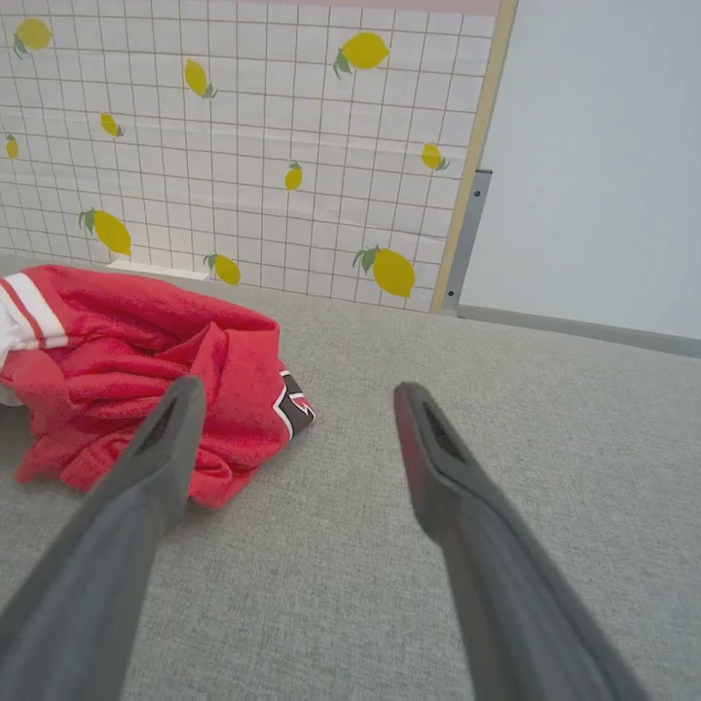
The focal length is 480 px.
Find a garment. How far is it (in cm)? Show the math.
Pixel: (83, 337)
Opposite edges: (84, 490), (114, 274)
Apparent size = √((114 − 84)² + (490 − 274)²) = 218 px
Physical size ≈ 11.0 cm
Depth = focal length × physical size / apparent size = 480 × 11.0 / 218 = 24.2 cm
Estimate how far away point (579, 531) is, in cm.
22.5
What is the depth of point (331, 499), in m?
0.229
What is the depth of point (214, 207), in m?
0.927
